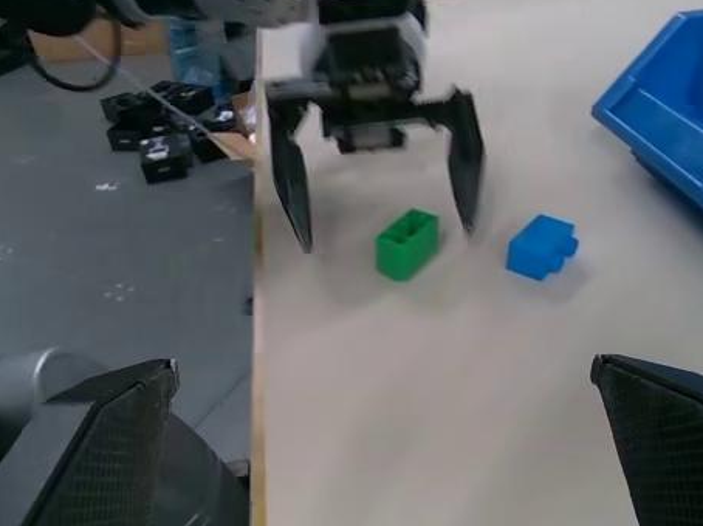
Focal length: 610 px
Question: If this photo were flipped top to bottom, would the small blue studded plastic brick @ column 539, row 251 appear to the right or left of the small square green plastic brick @ column 408, row 243?
[a] right
[b] left
Answer: a

Question: If a tool sweeps the small blue studded plastic brick @ column 539, row 251 rightward in the camera image, does the small blue studded plastic brick @ column 539, row 251 get closer to the small square green plastic brick @ column 408, row 243?
[a] yes
[b] no
Answer: b

